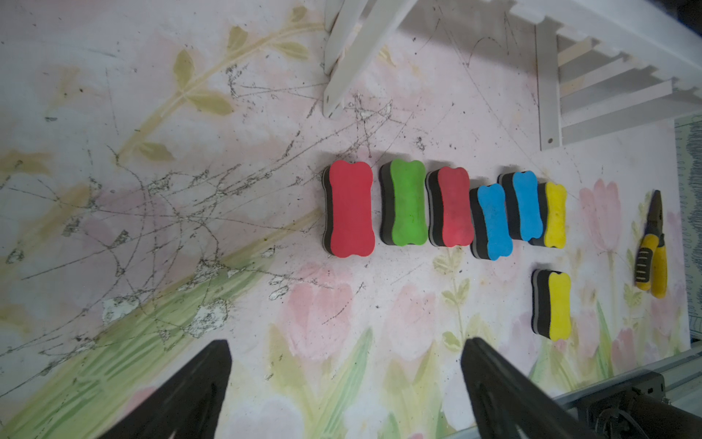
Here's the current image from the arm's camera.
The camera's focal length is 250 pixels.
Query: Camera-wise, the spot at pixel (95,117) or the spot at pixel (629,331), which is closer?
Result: the spot at pixel (95,117)
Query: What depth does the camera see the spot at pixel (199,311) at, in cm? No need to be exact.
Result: 17 centimeters
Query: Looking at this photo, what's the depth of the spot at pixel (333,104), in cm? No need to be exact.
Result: 20 centimeters
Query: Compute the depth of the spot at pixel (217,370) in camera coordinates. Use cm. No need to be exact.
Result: 9 centimeters
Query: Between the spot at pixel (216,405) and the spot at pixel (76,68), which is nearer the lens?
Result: the spot at pixel (216,405)
